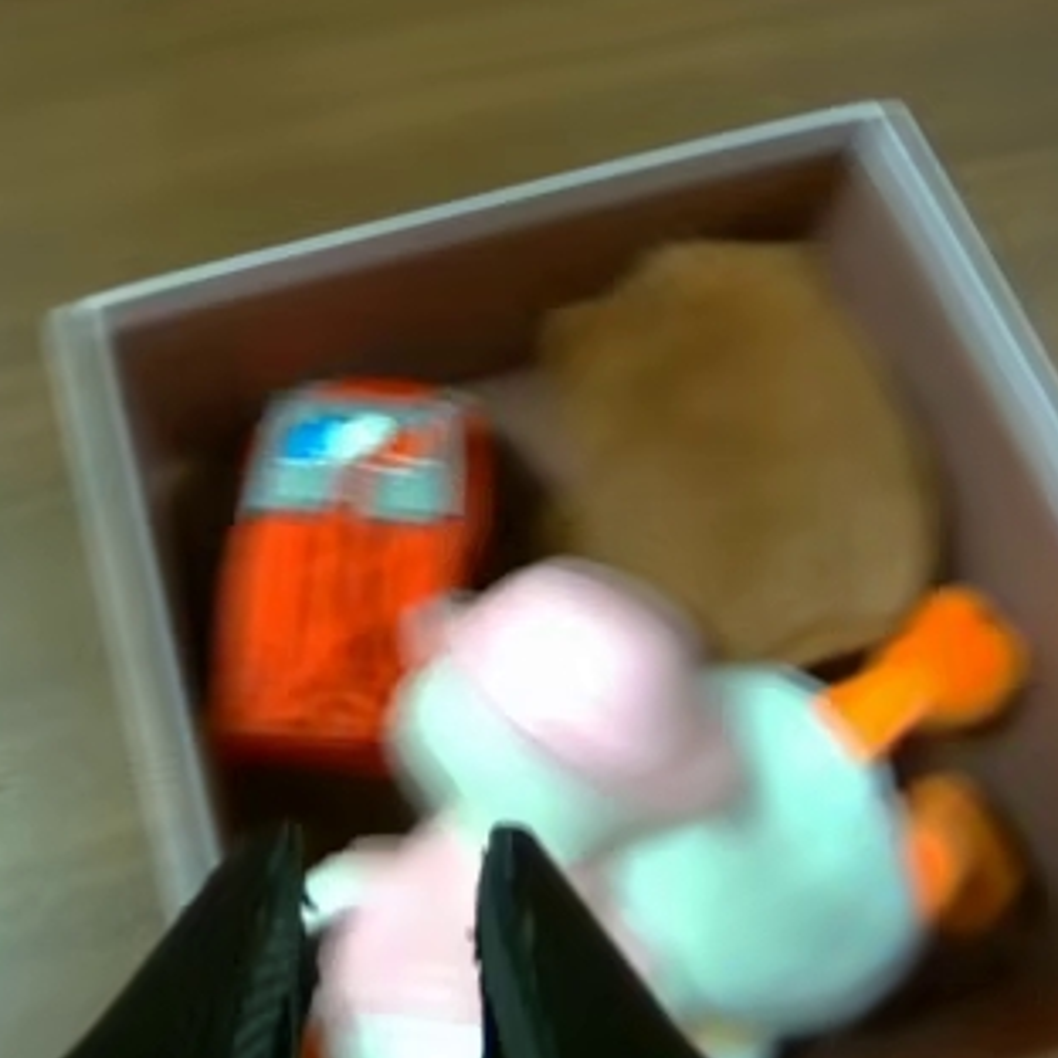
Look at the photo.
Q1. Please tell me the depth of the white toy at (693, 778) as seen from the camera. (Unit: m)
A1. Looks like 0.204 metres.

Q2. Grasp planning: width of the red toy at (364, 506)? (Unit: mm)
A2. It measures about 47 millimetres.

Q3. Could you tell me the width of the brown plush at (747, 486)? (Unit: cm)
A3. Around 7.5 centimetres across.

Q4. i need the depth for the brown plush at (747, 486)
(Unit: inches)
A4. It's about 8.9 inches away.

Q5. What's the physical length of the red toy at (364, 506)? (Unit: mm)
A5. About 86 millimetres, I think.

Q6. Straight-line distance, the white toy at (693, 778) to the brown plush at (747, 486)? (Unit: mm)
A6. Straight line: 61 millimetres.

